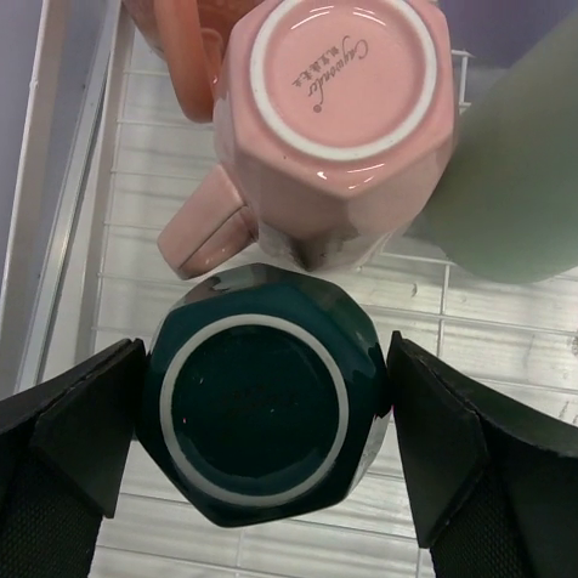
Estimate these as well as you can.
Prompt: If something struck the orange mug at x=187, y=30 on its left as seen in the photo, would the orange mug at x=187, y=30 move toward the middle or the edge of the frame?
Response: the middle

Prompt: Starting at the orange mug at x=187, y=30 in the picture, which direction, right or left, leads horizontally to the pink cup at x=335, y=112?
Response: right

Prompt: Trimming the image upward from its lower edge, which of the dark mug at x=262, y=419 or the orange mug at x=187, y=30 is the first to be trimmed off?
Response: the dark mug

